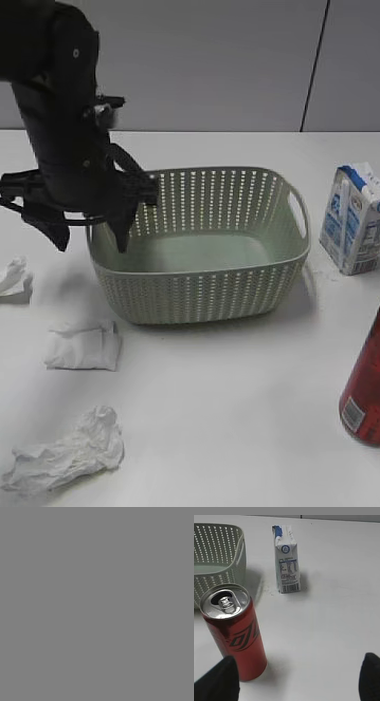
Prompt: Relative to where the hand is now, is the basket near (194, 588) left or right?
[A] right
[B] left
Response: B

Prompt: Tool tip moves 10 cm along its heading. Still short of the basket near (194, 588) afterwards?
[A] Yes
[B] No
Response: A

